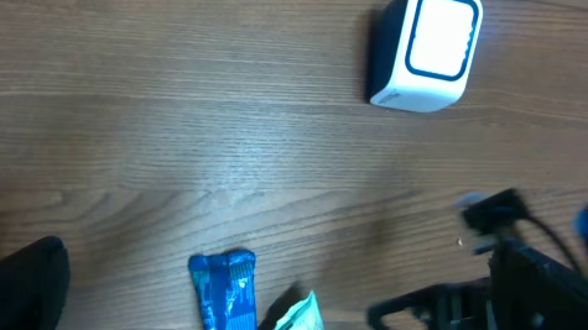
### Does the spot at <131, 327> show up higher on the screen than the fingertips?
No.

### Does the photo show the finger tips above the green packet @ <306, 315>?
Yes.

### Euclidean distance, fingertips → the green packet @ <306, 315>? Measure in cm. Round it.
The Euclidean distance from the gripper fingertips to the green packet @ <306, 315> is 31 cm.

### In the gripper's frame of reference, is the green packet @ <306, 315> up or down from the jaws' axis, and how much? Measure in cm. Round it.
The gripper's vertical error to the green packet @ <306, 315>, expressed in its own frame, is 25 cm down.

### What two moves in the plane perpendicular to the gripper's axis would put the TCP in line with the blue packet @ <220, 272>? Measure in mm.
The alignment correction needed for the blue packet @ <220, 272> in the tool frame is 49 mm to the left and 216 mm down.

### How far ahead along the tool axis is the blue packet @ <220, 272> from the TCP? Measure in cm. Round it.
The fingertips would come level with the blue packet @ <220, 272> after a forward move of 20 cm.

